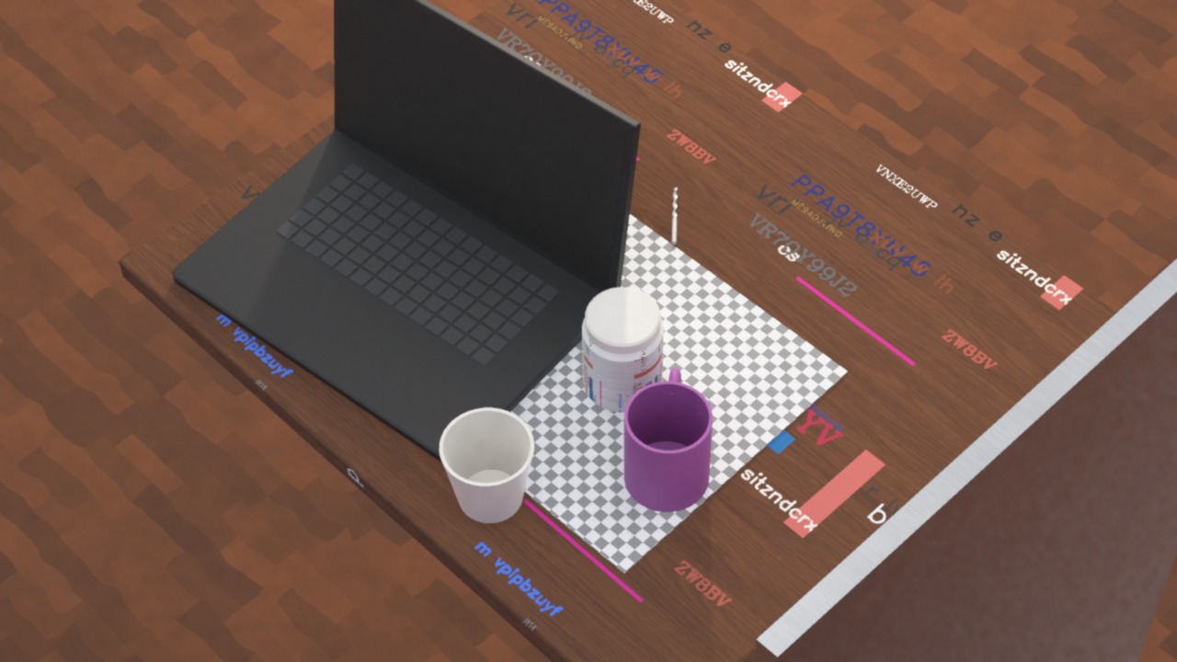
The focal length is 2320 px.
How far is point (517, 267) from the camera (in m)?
2.21
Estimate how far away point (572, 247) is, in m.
2.18
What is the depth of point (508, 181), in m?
2.18
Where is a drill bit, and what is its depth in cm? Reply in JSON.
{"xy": [674, 218], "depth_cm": 225.2}
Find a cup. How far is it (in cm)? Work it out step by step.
Position in the image: (487, 462)
Edges: (472, 410), (513, 514)
Size in pixels = sqrt((513 - 472)^2 + (514 - 410)^2) = 112 px
Actual size: about 9.8 cm
Distance from the camera = focal length * actual size / size in pixels = 2320 * 9.8 / 112 = 203.0 cm
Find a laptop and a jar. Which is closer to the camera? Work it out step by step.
Laptop: pixel (430, 224), depth: about 224.0 cm
Jar: pixel (621, 346), depth: about 203.6 cm
Comparison: 203.6 < 224.0
Closer to the camera: jar
